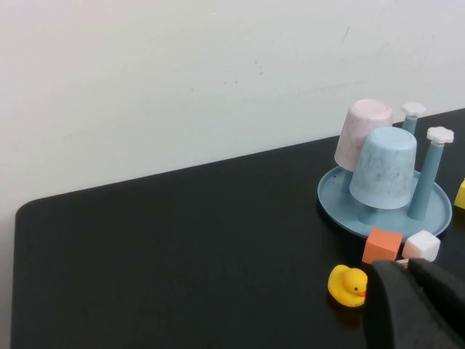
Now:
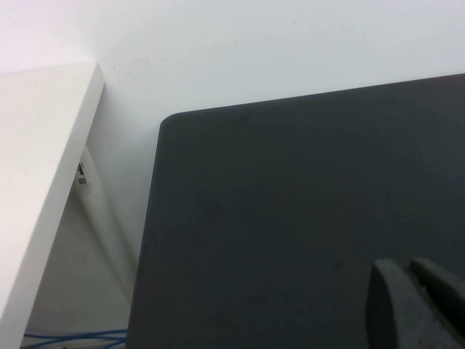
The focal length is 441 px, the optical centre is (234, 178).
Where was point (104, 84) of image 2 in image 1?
out of view
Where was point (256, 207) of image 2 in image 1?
[131, 295]
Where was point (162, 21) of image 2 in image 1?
[15, 112]
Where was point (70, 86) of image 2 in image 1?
out of view
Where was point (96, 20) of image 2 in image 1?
out of view
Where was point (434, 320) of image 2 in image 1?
on the gripper
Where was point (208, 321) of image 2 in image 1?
out of view
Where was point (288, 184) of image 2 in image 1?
[160, 265]
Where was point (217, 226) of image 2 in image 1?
[94, 322]
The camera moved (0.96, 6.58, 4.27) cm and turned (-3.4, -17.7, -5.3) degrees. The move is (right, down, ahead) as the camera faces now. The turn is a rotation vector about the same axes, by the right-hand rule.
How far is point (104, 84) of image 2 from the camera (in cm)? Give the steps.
In image 1: out of view, so can't triangulate
Depth by eye ≈ 61.4 cm
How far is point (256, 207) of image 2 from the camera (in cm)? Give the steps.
In image 1: (131, 295)
Lens distortion: small
With the camera's turn undone = (131, 295) rotated by (3.4, 17.7, 5.3) degrees = (261, 261)
Parallax in y = 261 − 207 = 54 px
Pixels from centre = 261 − 178 = 83 px
Depth = (focal length × move down − pixels from centre × move ahead) / parallax = (441 × 6.58 − 83 × 4.27) / 54 = (2901.78 − 354.41) / 54 = 2547.37 / 54 = 47.2 cm
